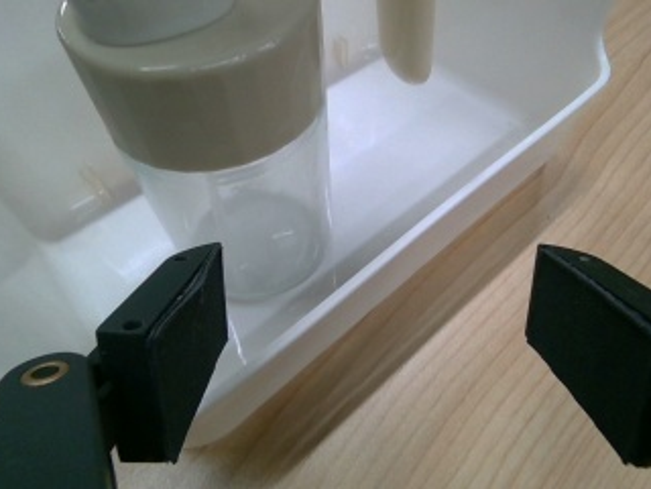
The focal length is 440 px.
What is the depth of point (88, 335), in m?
0.162
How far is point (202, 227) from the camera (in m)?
0.131
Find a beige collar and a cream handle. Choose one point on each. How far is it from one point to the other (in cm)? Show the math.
Beige collar: pixel (202, 86), depth ~ 9.0 cm
Cream handle: pixel (405, 39), depth ~ 13.4 cm
Offset in the image plane ~ 5.7 cm
Depth offset = 13.4 - 9.0 = 4.4 cm
Total distance = sqrt(offset in the image plane**2 + depth offset**2) = sqrt(5.7**2 + 4.4**2) = 7.2 cm
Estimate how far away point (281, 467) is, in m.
0.144
